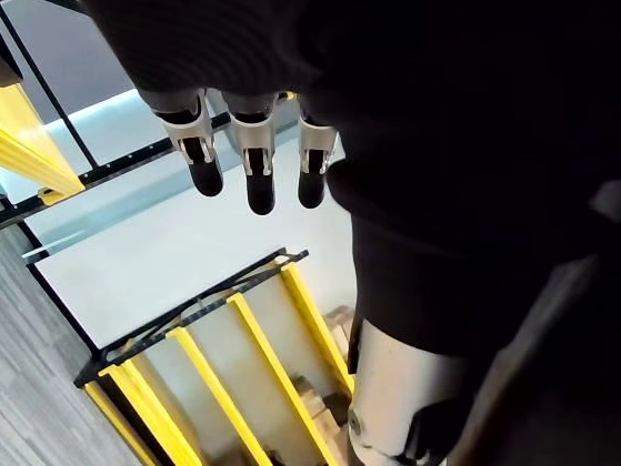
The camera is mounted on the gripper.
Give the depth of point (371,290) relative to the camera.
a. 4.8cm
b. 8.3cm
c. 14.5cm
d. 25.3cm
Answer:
b
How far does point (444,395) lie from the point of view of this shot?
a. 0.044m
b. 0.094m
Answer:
b
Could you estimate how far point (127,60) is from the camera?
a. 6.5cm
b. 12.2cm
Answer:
a
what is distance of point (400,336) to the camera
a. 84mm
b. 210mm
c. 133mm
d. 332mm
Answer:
a
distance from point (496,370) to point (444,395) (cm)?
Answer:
1.6cm
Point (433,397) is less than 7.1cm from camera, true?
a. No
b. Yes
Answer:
a
